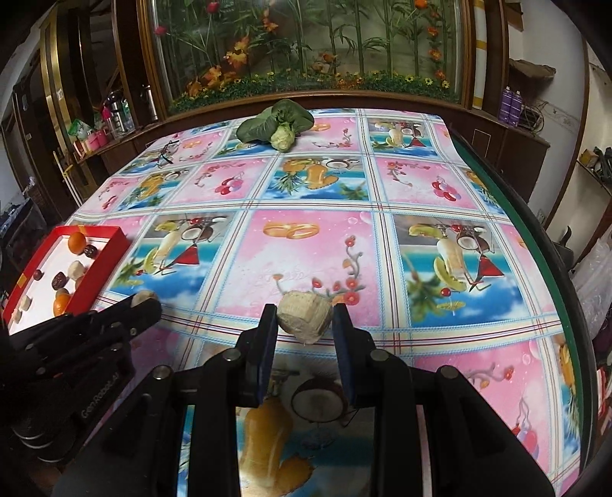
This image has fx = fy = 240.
Q1. Depth estimate for point (338, 82), please. Give it in cm.
A1. 91.7

Q2. I'd like the distance from the camera to point (367, 444). Give it in cm.
A2. 9.1

Q3. Depth reading at point (220, 208) (cm)?
A3. 25.1

Q4. Would you say point (317, 229) or point (493, 334) is farther from the camera?
A4. point (317, 229)

Q5. Work out how far point (213, 94) is from the camera's viewpoint. Give it in cm.
A5. 99.5

Q6. Roughly how far is point (317, 229) from point (213, 94) in the actual scene (cm)?
A6. 124.7

Q7. Is the separation between point (154, 313) and the camera under 19cm? Yes or no?
A7. Yes

